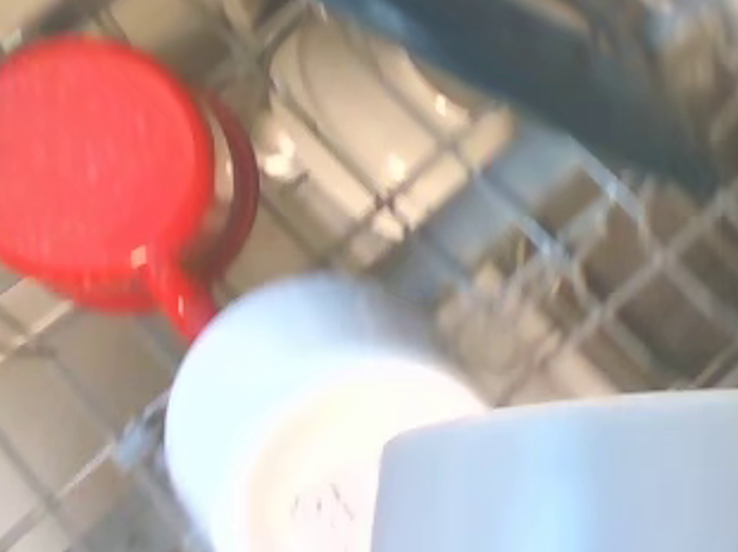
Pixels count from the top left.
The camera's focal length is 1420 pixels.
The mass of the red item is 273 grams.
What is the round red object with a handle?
It appears to be a red mug placed upside down.

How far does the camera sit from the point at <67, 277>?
45.8 centimetres

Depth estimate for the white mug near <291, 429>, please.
41.1 centimetres

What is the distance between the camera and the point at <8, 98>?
46.5 centimetres

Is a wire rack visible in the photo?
Yes, it is.

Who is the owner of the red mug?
The photo does not show who owns the red mug.

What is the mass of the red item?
The mass of the red item is 273 grams.

